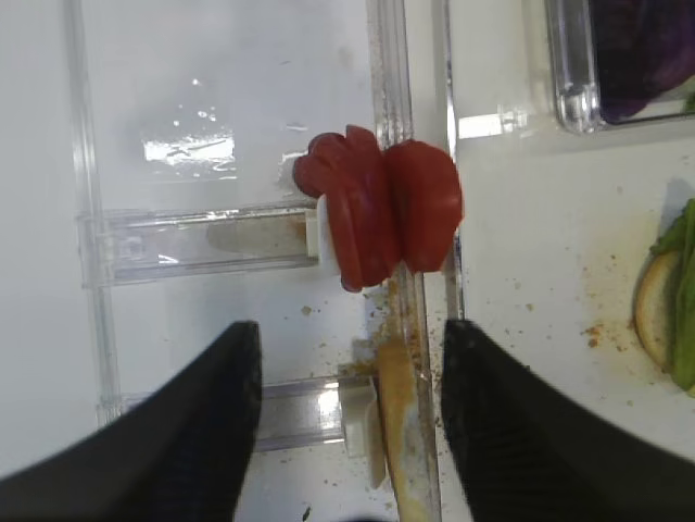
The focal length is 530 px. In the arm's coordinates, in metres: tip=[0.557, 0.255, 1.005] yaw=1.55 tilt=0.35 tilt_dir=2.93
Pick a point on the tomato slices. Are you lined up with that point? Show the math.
Tomato slices: pixel (383, 208)
Going straight down, the gripper lands at: (325, 273)
Gap right in the picture ≈ 0.025 m
Gap up in the picture ≈ 0.037 m
Picture right, in the arm's axes = (cos(yaw), sin(yaw)) = (cos(1.55), sin(1.55)) = (0.021, 1.000)
Picture up, in the arm's axes = (-sin(yaw), cos(yaw)) = (-1.000, 0.021)
Move = gap right * picture right + gap up * picture up = 0.025 * (0.021, 1.000) + 0.037 * (-1.000, 0.021) = (-0.036, 0.026) m
New position = tip + move = (0.557, 0.255) + (-0.036, 0.026) = (0.521, 0.281) m
Length of the move = sqrt((-0.036)^2 + 0.026^2) = 0.044 m
Lined up (within 0.02 m)? 0.044 >= 0.02, so no
